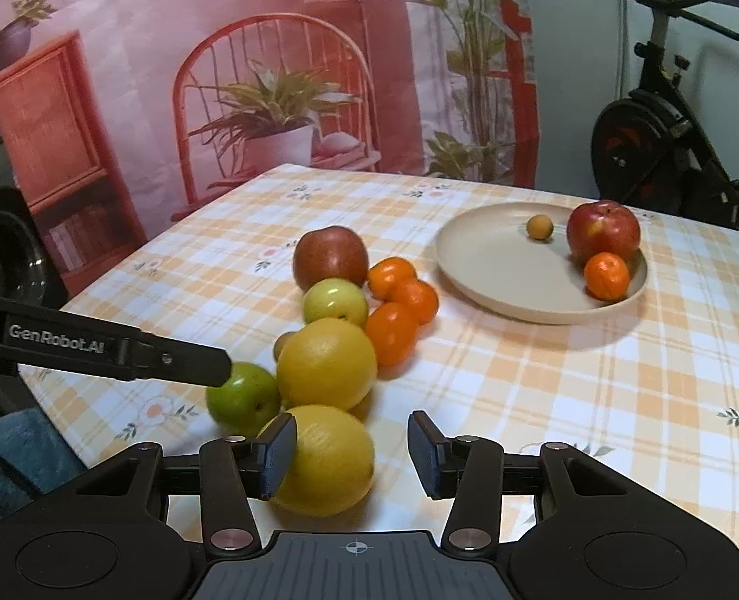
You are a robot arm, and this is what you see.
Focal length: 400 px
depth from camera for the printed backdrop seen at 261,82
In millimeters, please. About 681 mm from the camera.
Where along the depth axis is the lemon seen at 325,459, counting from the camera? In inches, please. Somewhere near 6.3 in.
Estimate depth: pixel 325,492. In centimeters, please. About 15.9 cm.
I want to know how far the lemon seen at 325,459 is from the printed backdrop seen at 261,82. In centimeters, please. 73.8 cm or so.
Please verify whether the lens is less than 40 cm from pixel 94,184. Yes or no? no
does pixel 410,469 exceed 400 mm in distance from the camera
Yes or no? no
